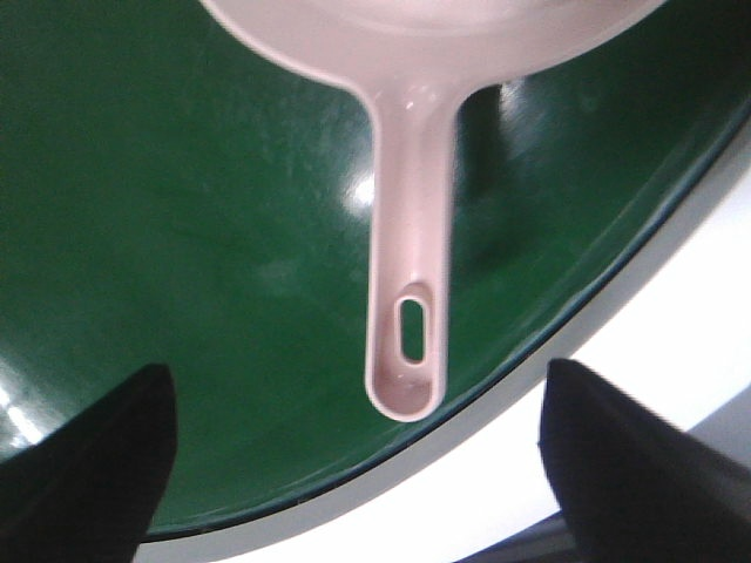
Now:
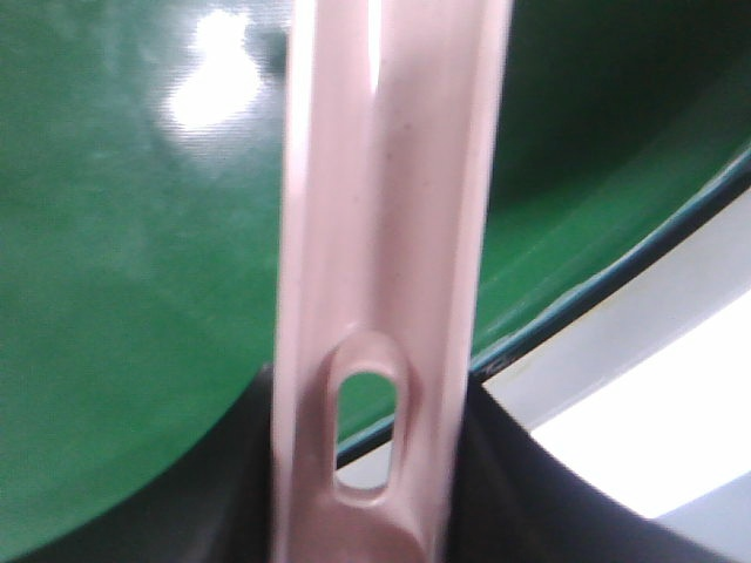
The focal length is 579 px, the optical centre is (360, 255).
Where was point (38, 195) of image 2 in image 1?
[247, 241]
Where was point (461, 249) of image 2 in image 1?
[434, 244]
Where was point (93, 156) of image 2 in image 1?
[276, 218]
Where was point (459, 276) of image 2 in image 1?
[432, 257]
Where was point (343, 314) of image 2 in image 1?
[381, 279]
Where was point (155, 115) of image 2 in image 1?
[308, 192]
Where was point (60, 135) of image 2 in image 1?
[259, 207]
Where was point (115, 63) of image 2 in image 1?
[288, 166]
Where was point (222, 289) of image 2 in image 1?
[347, 297]
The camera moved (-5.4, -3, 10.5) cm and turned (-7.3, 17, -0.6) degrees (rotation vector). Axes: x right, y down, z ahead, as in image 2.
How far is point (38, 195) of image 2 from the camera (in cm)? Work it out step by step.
In image 1: (247, 241)
Lens distortion: small
With the camera's turn undone = (247, 241) rotated by (7.3, -17, 0.6) degrees = (49, 158)
Parallax in y = 158 - 195 = -37 px
Pixels from centre = 158 - 255 = -97 px
Depth = (focal length · move down - pixels from centre · move ahead) / parallax = (579 · (-3) - (-97) · 10.5) / (-37) = (-1737 - (-1018.5)) / (-37) = -718.5 / (-37) = 19.4 cm
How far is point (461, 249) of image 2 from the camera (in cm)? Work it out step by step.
In image 1: (434, 244)
Lens distortion: small
With the camera's turn undone = (434, 244) rotated by (7.3, -17, 0.6) degrees = (261, 169)
Parallax in x = 261 - 461 = -200 px
Pixels from centre = 261 - 360 = -99 px
Depth = (focal length · move right - pixels from centre · move ahead) / parallax = (579 · (-5.4) - (-99) · 10.5) / (-200) = (-3126.6 - (-1039.5)) / (-200) = -2087.1 / (-200) = 10.4 cm
